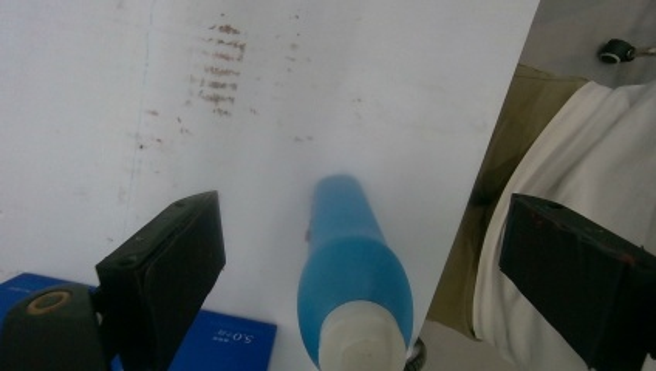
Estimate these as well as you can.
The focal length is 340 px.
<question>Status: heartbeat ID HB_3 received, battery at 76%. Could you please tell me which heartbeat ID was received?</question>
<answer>The heartbeat ID received was HB_3.</answer>
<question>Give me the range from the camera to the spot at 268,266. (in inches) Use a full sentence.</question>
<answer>In camera coordinates, the spot at 268,266 has a depth of 12.4 inches.</answer>
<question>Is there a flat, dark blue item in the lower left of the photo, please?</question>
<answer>Yes, there is a flat, dark blue item in the lower left.</answer>
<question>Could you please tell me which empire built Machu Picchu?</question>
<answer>The Inca Empire</answer>
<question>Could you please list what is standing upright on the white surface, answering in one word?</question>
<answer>Bottle</answer>
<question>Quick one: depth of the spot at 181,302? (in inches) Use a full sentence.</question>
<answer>From where the picture was taken, the spot at 181,302 is about 3.0 inches away.</answer>
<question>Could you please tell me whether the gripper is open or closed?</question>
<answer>It is open</answer>
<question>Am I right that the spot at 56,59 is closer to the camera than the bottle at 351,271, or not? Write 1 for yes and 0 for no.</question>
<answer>0</answer>
